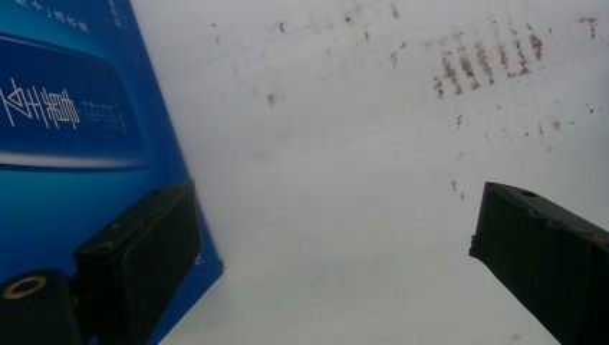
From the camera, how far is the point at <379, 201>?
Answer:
229 mm
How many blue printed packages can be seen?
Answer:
There is one blue printed package in view.
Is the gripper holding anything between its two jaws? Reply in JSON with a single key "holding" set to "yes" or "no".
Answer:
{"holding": "no"}
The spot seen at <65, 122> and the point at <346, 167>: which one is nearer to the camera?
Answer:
the spot seen at <65, 122>
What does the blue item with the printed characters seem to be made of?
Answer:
It seems to be made of printed cardboard or paper with a glossy finish.
